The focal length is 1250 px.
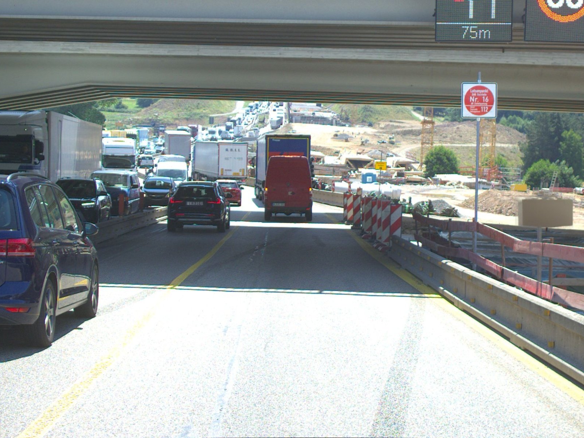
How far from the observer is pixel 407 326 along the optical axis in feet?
47.5

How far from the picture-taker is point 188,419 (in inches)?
331

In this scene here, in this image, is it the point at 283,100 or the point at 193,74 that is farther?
the point at 283,100

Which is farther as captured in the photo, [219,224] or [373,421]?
[219,224]

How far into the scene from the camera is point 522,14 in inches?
846

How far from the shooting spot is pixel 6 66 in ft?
190

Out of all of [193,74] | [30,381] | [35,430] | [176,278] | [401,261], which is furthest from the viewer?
[193,74]

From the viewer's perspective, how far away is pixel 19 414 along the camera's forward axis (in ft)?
28.0

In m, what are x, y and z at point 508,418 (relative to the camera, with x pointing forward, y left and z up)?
(8.72, -1.51, -1.38)

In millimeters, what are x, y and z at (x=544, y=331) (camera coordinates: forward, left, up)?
(12178, -2460, -1096)

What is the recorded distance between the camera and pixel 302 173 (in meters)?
49.6

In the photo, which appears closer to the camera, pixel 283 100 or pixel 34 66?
pixel 34 66

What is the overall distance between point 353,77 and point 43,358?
43.8 meters

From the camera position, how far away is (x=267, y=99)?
212 ft

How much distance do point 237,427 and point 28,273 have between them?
10.6ft

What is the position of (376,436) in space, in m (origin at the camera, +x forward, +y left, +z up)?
(7.96, -0.53, -1.37)

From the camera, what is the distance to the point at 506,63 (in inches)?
2017

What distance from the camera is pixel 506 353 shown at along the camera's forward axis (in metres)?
12.2

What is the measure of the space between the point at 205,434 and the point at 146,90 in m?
53.1

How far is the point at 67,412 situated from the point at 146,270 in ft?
47.1

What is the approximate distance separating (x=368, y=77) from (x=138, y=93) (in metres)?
15.2

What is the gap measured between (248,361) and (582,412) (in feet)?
11.1

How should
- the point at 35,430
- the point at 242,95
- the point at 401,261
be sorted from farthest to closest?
the point at 242,95 > the point at 401,261 > the point at 35,430
